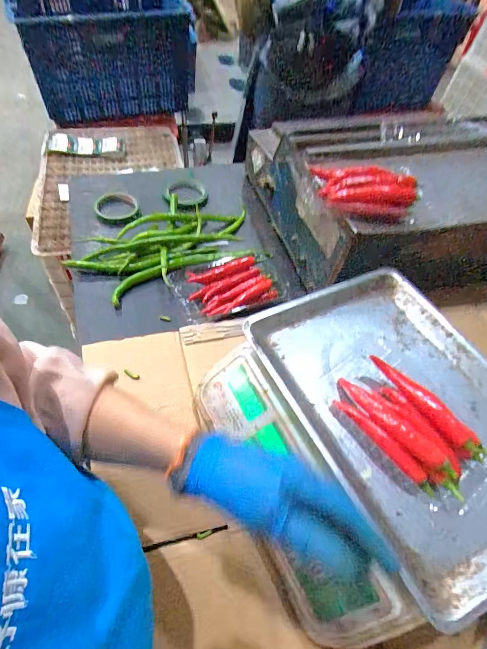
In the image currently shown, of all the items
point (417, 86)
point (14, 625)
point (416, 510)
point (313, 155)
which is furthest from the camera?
point (417, 86)

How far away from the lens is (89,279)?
23.54 inches

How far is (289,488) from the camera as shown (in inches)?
14.66

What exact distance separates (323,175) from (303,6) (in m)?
0.932

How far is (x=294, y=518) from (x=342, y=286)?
294 millimetres

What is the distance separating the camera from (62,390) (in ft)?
0.947

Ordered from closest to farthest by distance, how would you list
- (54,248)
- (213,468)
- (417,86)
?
(213,468) → (54,248) → (417,86)

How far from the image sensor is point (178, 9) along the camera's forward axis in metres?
1.199

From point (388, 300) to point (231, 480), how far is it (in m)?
0.312

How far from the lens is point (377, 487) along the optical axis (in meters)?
0.336

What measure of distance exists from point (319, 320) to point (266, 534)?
26.4cm

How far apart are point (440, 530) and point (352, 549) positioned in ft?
0.268

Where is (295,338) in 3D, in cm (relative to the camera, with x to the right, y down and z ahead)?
(6.4, 1.9, 43.8)

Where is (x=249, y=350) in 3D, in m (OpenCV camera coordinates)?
(0.006, 0.035, 0.445)

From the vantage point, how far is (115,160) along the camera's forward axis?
119.2 centimetres

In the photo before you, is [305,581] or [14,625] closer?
[14,625]

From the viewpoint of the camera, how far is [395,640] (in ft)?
1.110

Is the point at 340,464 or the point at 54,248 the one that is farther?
the point at 54,248

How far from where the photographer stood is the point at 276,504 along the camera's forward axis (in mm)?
375

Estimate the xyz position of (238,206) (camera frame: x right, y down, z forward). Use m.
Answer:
(-0.013, -0.260, 0.811)

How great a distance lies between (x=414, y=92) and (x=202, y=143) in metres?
0.992

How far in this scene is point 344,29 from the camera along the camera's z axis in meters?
1.216

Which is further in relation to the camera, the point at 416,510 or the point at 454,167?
the point at 454,167
